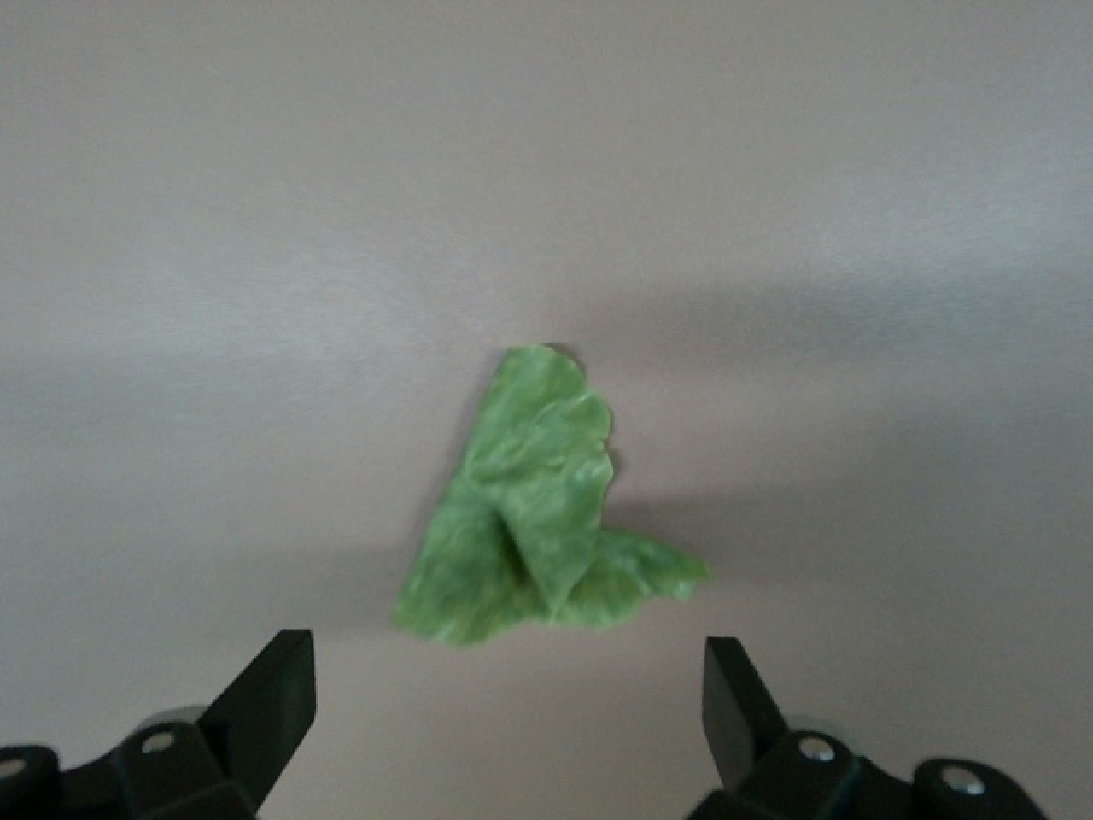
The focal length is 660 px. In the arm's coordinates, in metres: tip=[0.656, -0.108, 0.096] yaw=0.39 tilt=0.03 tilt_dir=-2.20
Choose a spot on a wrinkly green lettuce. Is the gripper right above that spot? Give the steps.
Wrinkly green lettuce: pixel (533, 513)
Spot straight below the gripper: (528, 570)
Gap right in the picture ≈ 0.002 m
Gap up in the picture ≈ 0.020 m
Picture right, in the arm's axes = (cos(yaw), sin(yaw)) = (cos(0.39), sin(0.39)) = (0.925, 0.380)
Picture up, in the arm's axes = (-sin(yaw), cos(yaw)) = (-0.380, 0.925)
Move = gap right × picture right + gap up × picture up = 0.002 × (0.925, 0.380) + 0.020 × (-0.380, 0.925) = (-0.006, 0.019) m
Goal = tip + move = (0.656, -0.108) + (-0.006, 0.019) = (0.650, -0.089) m
Length of the move = √((-0.006)² + 0.019²) = 0.01992 m
Lined up (within 0.02 m)? 0.01992 < 0.02, so yes
